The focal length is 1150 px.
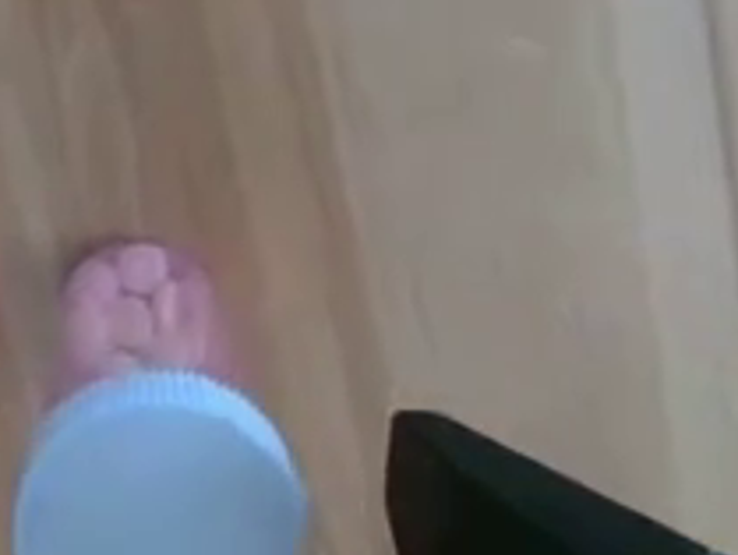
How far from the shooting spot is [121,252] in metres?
0.155

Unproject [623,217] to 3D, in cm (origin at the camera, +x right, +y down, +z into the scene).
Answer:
(3.3, -0.8, 17.0)

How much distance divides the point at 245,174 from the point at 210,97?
12 millimetres

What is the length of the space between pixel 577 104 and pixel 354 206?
0.106ft

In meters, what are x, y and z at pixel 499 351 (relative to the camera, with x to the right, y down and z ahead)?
(0.017, 0.010, 0.172)

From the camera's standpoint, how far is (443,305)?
168 millimetres

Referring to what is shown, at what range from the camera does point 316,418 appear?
0.169 m

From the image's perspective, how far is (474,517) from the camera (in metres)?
0.092

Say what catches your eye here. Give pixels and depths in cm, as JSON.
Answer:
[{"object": "white cap", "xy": [157, 503], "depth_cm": 9.9}]

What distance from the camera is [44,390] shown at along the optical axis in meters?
0.159

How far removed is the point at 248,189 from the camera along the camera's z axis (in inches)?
6.18

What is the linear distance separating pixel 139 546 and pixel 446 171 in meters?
0.079

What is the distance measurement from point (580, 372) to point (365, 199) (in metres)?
0.041

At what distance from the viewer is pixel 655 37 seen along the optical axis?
0.535ft

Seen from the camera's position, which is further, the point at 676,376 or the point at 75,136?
the point at 676,376

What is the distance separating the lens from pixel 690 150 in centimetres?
16.9

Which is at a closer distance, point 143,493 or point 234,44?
point 143,493

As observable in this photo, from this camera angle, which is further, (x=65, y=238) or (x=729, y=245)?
(x=729, y=245)
